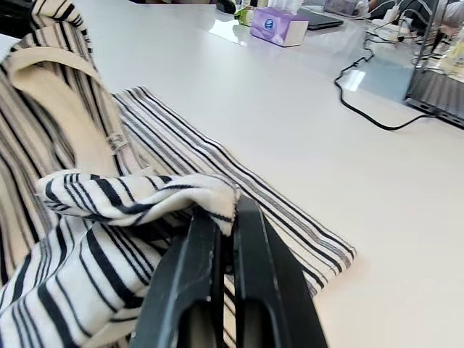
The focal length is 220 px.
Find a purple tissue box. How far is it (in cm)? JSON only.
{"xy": [280, 25], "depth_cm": 58.5}
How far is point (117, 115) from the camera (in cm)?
19.1
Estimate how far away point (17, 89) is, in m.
0.15
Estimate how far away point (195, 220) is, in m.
0.07
